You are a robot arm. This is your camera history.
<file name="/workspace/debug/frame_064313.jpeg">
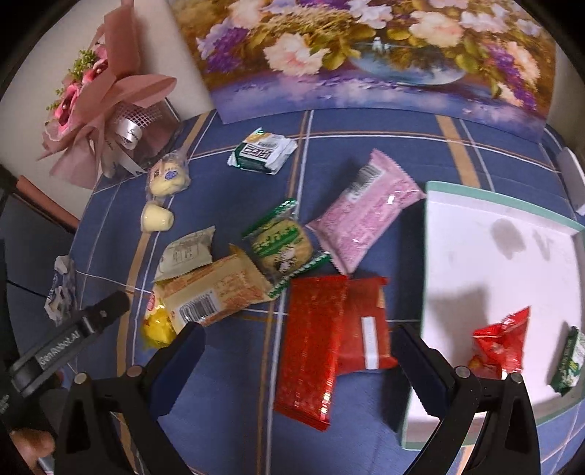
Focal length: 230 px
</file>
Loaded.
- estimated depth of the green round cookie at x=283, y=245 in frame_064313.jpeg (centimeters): 19.9
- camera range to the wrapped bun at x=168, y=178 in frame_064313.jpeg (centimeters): 25.5
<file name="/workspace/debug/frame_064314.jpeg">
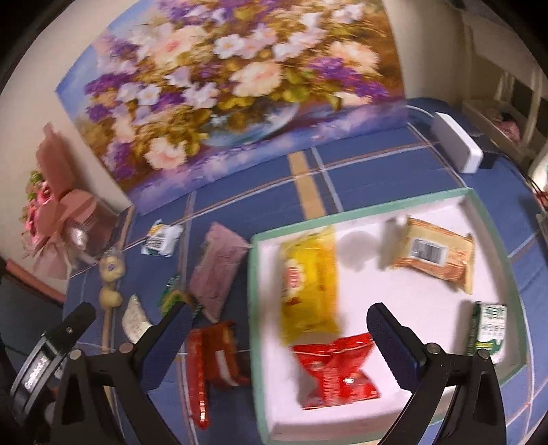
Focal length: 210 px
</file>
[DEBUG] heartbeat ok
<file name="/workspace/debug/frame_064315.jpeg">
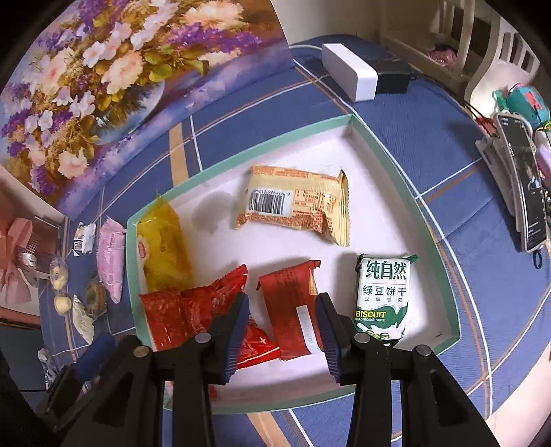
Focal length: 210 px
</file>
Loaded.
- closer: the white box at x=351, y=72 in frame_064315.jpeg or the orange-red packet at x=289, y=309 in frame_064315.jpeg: orange-red packet
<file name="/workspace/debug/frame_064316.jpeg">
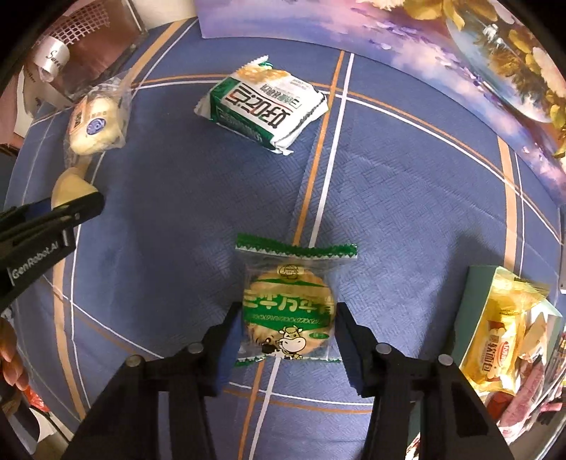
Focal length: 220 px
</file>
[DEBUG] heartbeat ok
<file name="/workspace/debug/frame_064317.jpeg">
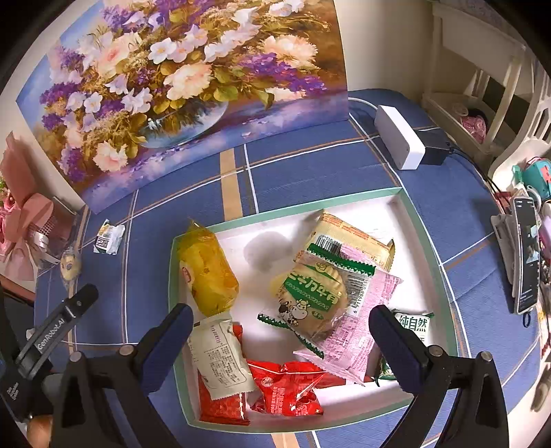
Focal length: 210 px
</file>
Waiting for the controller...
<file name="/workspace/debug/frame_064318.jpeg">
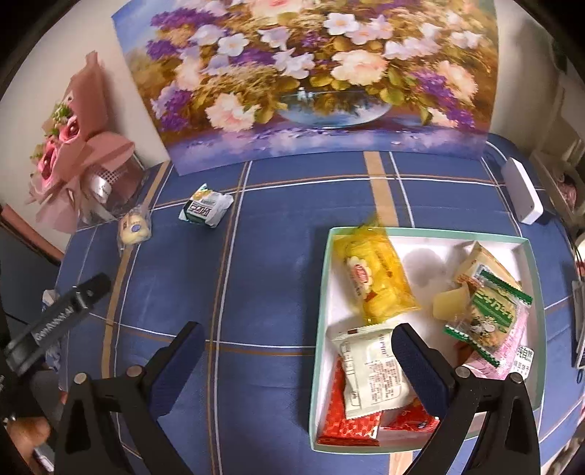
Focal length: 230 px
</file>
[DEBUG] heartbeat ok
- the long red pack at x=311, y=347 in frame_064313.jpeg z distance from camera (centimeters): 15.8
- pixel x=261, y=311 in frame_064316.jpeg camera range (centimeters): 10.6
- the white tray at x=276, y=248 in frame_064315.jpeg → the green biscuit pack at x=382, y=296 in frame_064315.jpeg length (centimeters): 10.2
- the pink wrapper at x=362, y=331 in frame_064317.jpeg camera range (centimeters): 13.9
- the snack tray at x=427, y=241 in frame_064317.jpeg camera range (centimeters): 18.9
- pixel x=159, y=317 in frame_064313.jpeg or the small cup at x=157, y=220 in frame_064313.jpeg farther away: small cup at x=157, y=220 in frame_064313.jpeg
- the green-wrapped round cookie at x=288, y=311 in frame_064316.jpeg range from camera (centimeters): 10.6
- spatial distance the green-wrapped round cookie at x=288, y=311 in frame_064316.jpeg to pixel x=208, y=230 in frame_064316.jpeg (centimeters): 7.1
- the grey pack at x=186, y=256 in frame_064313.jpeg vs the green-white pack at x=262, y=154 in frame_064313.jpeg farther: green-white pack
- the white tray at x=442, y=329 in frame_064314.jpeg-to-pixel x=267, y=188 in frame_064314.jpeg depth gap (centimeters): 17.1
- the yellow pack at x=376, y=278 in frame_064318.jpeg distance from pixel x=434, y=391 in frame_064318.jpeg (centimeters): 13.6
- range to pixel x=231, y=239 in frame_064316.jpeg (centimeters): 13.0
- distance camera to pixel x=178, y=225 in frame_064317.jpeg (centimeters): 29.3
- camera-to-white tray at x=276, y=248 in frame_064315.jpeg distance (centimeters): 19.3
